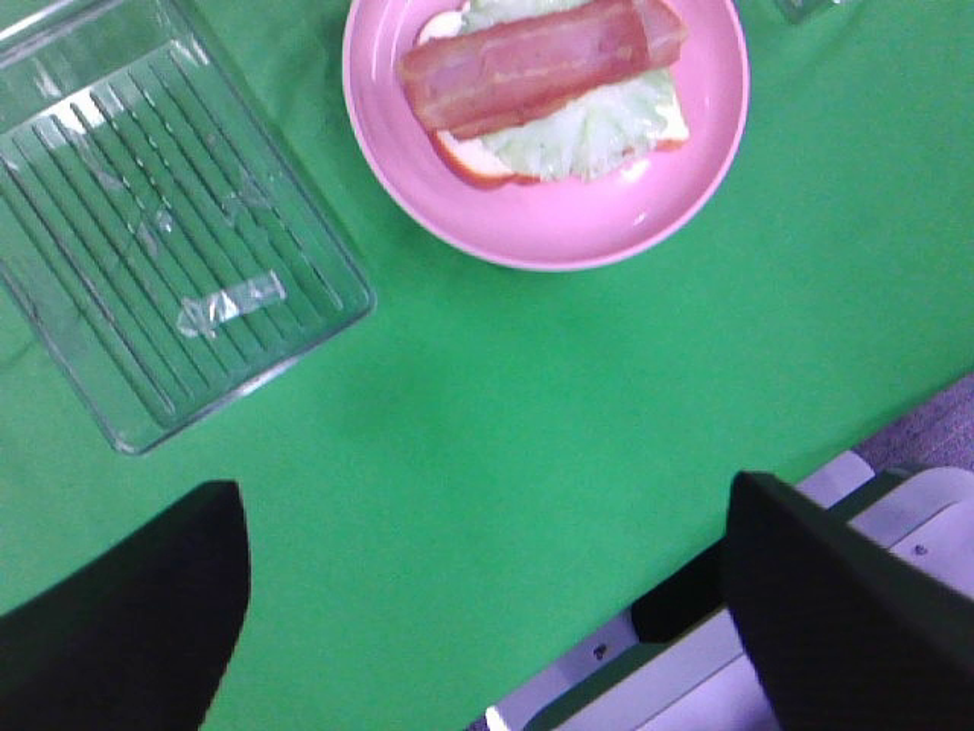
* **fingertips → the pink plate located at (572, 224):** 0.30 m
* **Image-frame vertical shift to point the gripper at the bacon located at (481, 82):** up
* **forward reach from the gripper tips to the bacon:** 0.29 m
